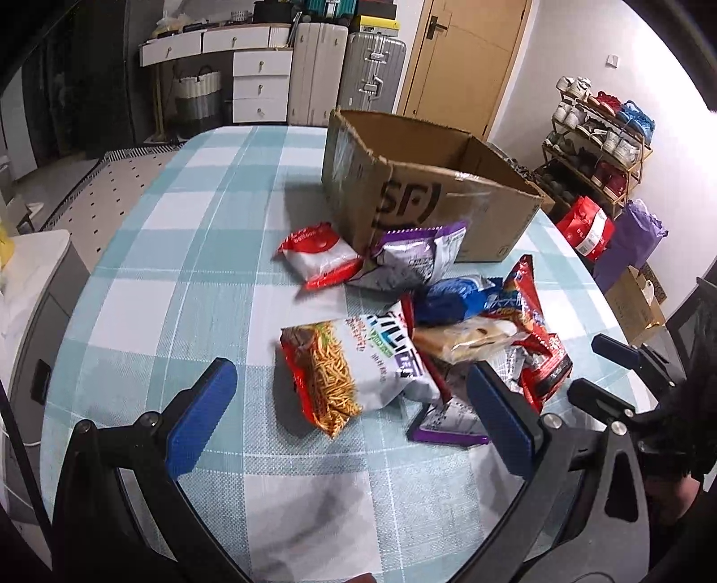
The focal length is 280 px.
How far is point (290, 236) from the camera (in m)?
0.25
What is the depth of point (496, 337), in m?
0.16
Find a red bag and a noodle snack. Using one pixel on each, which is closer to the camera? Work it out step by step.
Red bag: pixel (586, 227), depth: about 82.6 cm
Noodle snack: pixel (349, 367), depth: about 15.1 cm
Comparison: 15.1 < 82.6
Closer: noodle snack
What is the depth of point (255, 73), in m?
1.31
